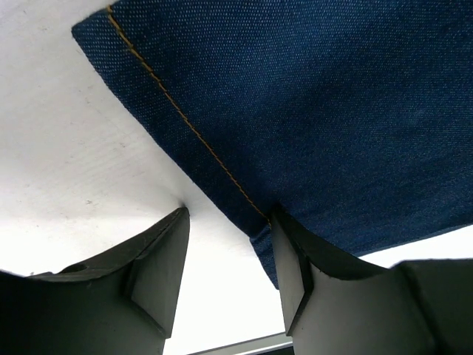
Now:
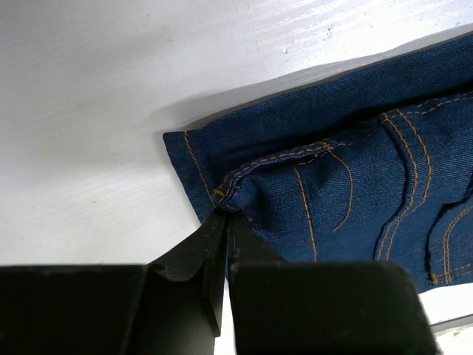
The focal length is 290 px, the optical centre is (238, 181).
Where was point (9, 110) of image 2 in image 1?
out of view
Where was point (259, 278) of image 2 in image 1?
on the gripper
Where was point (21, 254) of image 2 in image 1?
out of view
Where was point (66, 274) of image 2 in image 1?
on the gripper
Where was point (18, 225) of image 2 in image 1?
out of view
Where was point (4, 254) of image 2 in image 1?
out of view
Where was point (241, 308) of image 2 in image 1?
on the gripper
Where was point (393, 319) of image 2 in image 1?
on the gripper
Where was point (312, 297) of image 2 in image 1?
on the gripper
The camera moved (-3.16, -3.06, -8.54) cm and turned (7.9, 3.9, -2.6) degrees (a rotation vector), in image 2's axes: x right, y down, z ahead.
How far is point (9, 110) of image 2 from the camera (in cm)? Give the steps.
In image 1: out of view, so can't triangulate
Depth ≈ 14.7 cm
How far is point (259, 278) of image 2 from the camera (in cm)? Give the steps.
In image 1: it moves with the camera, so can't triangulate
Depth ≈ 3.3 cm
